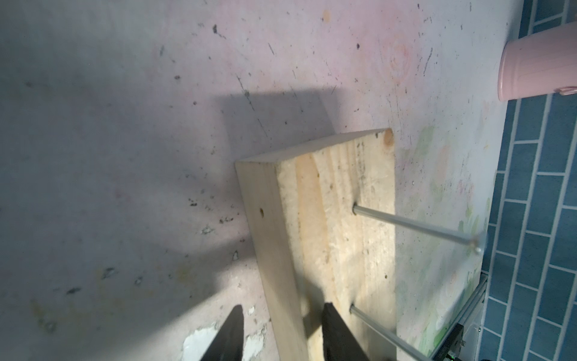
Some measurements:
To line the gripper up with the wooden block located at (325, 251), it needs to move 1.9 centimetres to the right.
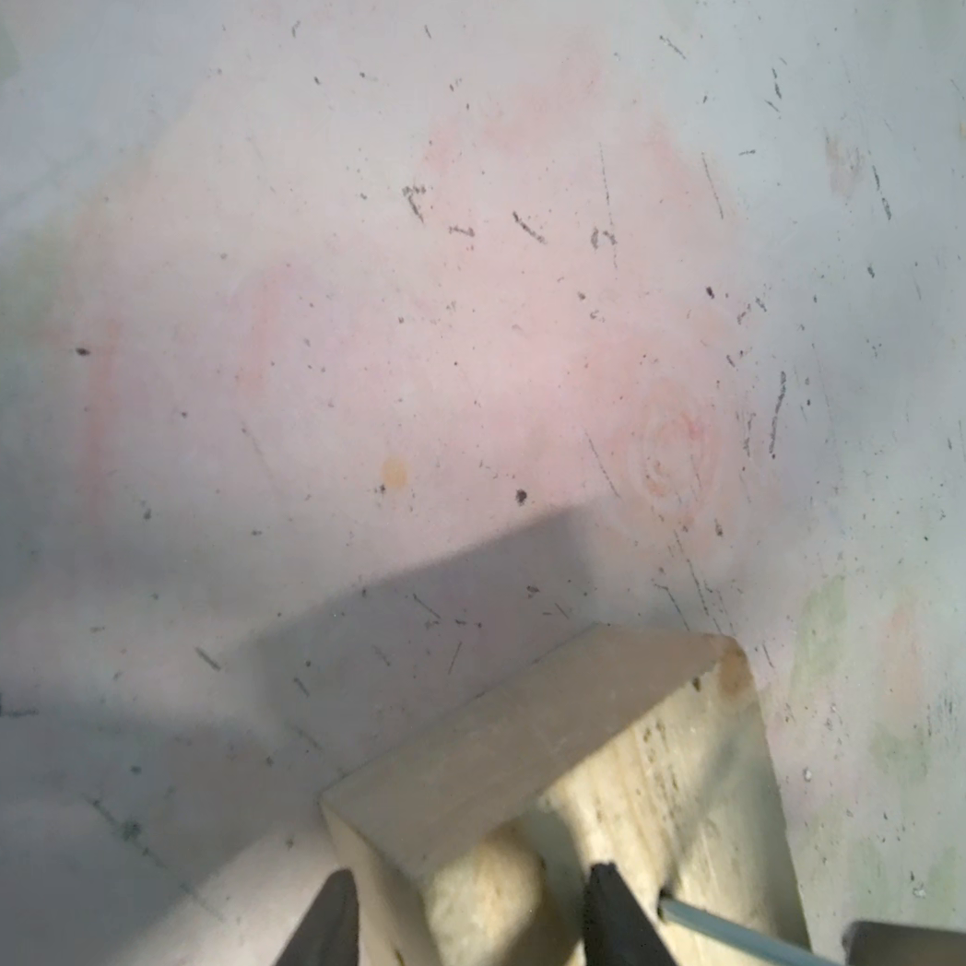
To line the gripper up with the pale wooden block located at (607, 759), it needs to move 2.2 centimetres to the right.
